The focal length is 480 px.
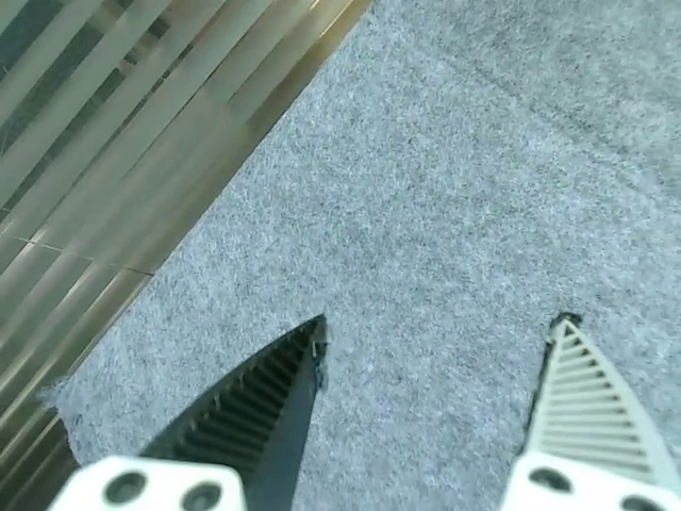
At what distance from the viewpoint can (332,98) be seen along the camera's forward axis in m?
0.268

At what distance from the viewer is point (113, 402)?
0.283 meters

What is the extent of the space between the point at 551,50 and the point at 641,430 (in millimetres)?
197

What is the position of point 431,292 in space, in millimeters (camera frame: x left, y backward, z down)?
(-43, -226, 18)

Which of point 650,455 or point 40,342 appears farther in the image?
point 40,342

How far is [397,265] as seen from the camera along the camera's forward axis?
0.235m

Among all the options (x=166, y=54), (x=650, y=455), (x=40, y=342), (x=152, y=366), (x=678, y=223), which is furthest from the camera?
(x=40, y=342)

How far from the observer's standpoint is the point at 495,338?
211mm

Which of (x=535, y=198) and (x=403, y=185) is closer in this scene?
(x=535, y=198)

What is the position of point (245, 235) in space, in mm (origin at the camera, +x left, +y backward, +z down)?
(53, -272, -11)

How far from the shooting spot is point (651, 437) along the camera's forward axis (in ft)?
0.268

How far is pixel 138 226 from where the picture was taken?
302 millimetres

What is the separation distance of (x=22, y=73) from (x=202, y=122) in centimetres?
9.4

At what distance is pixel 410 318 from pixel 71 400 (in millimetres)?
216

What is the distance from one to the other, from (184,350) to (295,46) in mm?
189

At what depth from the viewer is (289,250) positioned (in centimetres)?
25.9

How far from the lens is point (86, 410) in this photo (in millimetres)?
288

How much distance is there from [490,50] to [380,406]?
0.181m

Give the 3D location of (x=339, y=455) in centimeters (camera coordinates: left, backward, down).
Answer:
(0.0, -22.7, 9.5)

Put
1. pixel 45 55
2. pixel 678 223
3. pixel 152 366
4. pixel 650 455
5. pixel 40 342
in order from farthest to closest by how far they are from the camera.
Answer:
1. pixel 40 342
2. pixel 152 366
3. pixel 45 55
4. pixel 678 223
5. pixel 650 455

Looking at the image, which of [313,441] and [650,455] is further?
[313,441]

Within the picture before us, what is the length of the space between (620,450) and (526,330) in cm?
13.2

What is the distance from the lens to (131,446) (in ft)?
0.892
